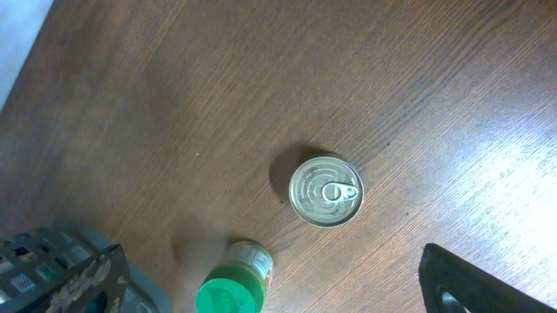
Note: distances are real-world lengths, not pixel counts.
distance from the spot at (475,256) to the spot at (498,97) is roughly seven inches
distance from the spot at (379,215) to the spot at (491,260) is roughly five inches
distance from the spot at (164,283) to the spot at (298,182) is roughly ten inches
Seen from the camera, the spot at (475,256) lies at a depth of twelve inches.
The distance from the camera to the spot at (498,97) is eleven inches.
